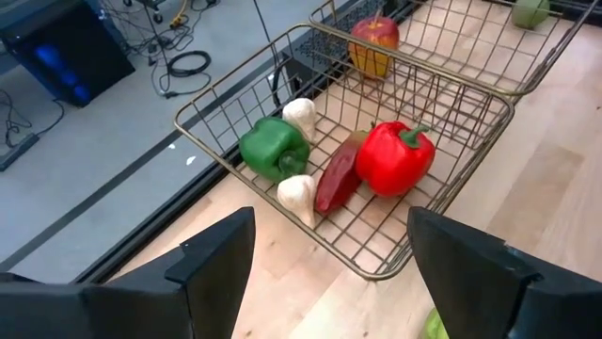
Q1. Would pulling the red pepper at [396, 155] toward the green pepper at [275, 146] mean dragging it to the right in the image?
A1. no

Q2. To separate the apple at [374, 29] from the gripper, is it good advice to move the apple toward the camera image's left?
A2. no

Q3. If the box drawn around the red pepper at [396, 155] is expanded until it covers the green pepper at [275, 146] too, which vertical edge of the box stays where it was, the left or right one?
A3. right

